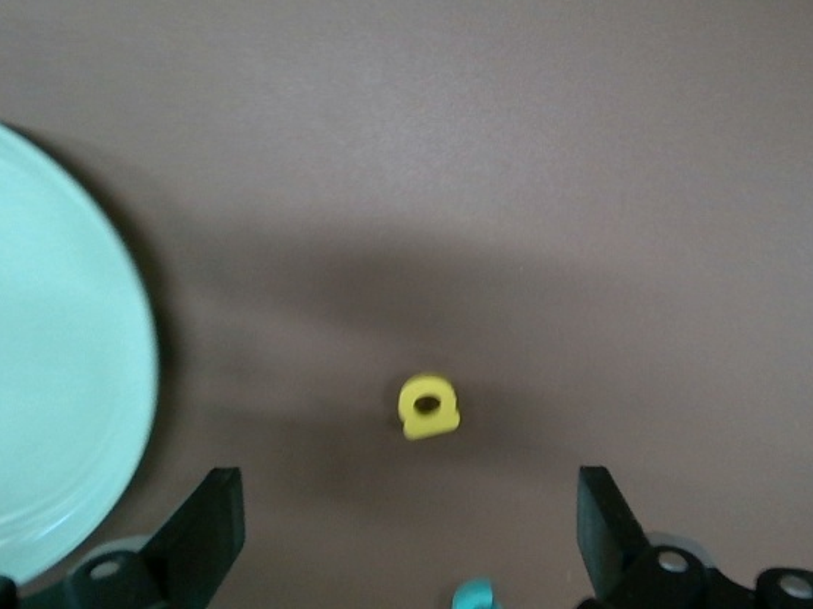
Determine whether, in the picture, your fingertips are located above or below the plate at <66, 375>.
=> Below.
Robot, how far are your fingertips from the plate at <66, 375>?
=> 16.4 cm.
